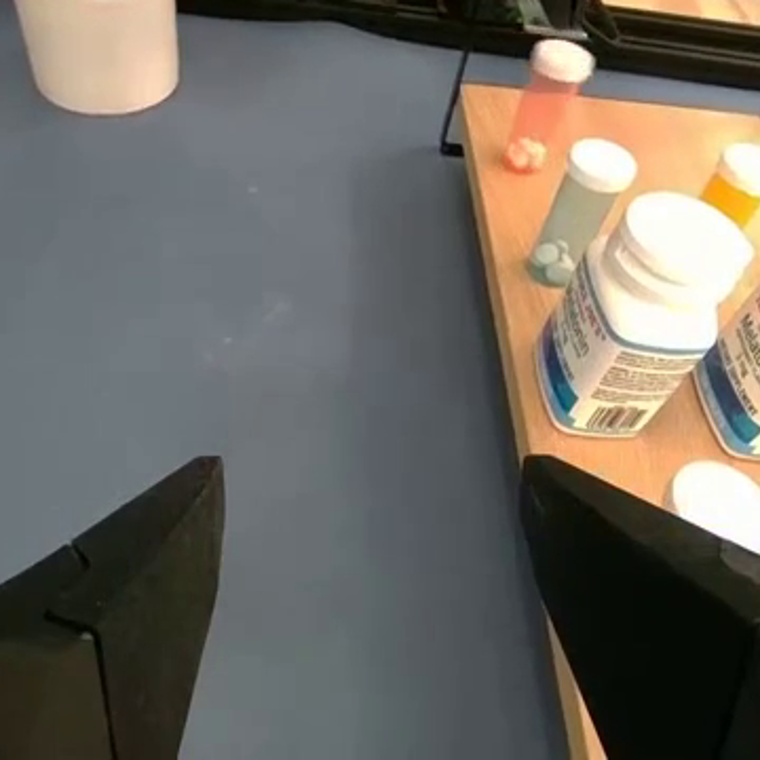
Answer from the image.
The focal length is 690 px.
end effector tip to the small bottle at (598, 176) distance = 21 centimeters
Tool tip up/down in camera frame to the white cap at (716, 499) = down
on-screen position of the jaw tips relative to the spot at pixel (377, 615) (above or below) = above
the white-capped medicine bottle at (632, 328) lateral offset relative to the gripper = 9 centimeters right
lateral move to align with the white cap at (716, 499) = 9 centimeters right
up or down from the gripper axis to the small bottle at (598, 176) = up
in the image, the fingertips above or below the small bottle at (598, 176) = below
